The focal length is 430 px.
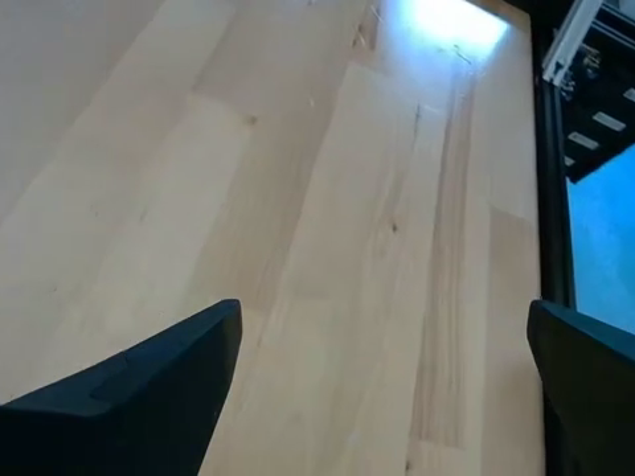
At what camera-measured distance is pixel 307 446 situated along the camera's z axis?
0.714 feet

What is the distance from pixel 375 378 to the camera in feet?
0.798

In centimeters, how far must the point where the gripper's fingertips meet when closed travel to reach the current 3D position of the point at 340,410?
14.2

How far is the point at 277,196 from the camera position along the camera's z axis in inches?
10.86

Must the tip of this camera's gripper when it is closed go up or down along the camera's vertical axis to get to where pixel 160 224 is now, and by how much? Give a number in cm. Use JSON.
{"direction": "up", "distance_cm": 2.8}

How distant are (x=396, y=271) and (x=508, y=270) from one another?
0.311 feet

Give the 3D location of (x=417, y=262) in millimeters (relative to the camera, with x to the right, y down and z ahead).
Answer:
(68, 17, 287)

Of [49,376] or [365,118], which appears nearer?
[49,376]

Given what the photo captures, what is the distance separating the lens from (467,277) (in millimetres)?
294

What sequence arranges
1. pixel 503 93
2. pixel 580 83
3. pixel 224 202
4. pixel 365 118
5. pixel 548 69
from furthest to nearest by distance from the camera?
pixel 580 83, pixel 548 69, pixel 503 93, pixel 365 118, pixel 224 202

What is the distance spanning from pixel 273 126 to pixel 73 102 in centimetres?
12.0

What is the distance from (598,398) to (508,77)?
413 millimetres

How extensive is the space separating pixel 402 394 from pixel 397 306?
0.175 feet

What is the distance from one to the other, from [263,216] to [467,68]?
0.873ft

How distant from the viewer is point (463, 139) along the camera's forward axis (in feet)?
1.165

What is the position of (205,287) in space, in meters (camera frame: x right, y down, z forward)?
(-0.061, 0.027, 0.237)

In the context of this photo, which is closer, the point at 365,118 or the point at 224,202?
the point at 224,202

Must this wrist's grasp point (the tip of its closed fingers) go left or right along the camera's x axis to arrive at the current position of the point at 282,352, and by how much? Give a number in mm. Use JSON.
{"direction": "left", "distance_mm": 35}

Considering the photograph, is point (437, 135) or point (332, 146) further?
point (437, 135)

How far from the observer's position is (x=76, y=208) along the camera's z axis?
23.5 cm

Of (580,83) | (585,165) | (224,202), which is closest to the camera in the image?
(224,202)

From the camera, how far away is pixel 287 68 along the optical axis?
0.327m

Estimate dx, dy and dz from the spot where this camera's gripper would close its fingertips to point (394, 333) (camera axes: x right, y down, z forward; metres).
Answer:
(0.031, 0.038, 0.150)

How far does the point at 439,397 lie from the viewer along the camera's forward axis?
0.250 metres

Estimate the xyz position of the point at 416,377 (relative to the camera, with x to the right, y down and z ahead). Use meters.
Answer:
(0.059, 0.083, 0.250)

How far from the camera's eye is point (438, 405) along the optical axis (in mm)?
247

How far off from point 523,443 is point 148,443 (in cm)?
25.8
